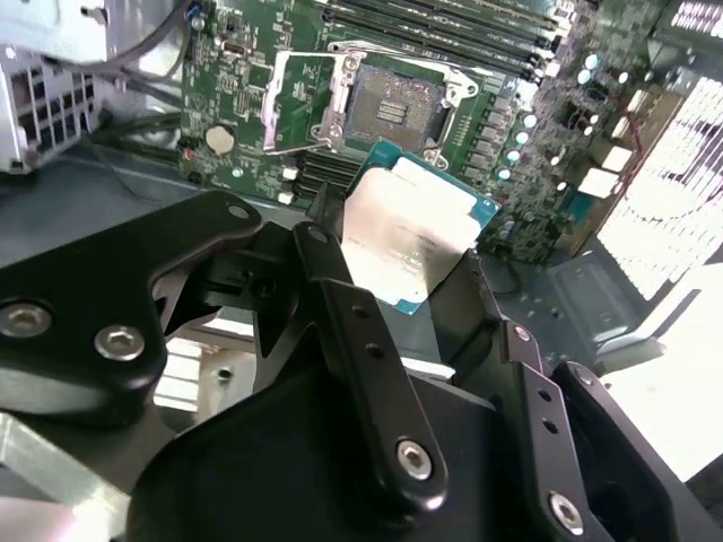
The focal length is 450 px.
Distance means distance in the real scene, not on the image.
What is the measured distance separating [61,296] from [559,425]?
0.090 meters

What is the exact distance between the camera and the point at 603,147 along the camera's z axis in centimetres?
30.0

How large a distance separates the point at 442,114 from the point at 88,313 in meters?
0.285

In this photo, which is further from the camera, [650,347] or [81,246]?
[650,347]

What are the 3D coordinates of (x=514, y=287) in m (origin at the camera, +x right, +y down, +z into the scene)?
(0.118, 0.014, 0.341)

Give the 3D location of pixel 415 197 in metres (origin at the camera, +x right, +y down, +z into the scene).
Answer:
(0.017, -0.022, 0.138)

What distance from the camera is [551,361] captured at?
0.279 metres

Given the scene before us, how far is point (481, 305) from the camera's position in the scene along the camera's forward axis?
0.131 m

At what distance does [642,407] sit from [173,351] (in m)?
0.430

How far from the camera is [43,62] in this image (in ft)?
0.825

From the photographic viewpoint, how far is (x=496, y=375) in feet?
0.347

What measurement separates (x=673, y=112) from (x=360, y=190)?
243mm

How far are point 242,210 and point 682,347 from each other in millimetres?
250

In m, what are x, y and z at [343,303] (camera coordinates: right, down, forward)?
(-0.003, 0.007, 0.088)

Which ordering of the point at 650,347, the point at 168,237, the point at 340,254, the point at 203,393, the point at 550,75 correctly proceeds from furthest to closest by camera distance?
the point at 203,393, the point at 550,75, the point at 650,347, the point at 340,254, the point at 168,237

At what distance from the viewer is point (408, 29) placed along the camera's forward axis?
0.277 meters

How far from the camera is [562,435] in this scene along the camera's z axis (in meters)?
0.084

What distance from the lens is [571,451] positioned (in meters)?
0.082

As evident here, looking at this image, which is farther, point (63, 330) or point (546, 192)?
point (546, 192)

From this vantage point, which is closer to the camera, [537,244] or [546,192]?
[546,192]

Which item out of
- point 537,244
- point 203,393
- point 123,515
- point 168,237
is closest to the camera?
point 123,515

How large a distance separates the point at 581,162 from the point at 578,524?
11.81 inches

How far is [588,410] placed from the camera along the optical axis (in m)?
0.105
